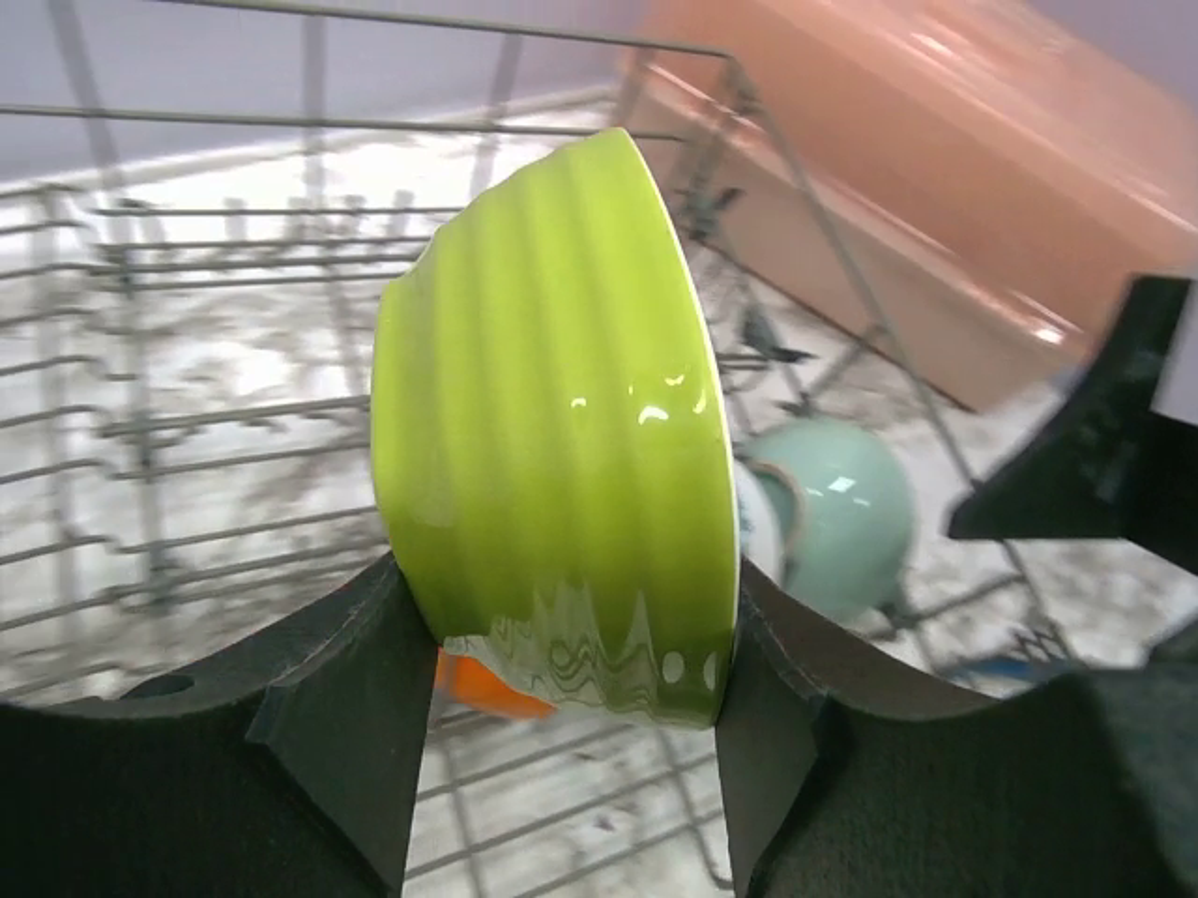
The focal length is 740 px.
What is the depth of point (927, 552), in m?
0.54
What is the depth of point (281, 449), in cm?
42.5
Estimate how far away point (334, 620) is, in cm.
9.8
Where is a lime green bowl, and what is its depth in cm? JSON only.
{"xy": [551, 449], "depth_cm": 9.7}
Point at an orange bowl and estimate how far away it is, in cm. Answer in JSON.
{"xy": [463, 678], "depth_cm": 29.9}
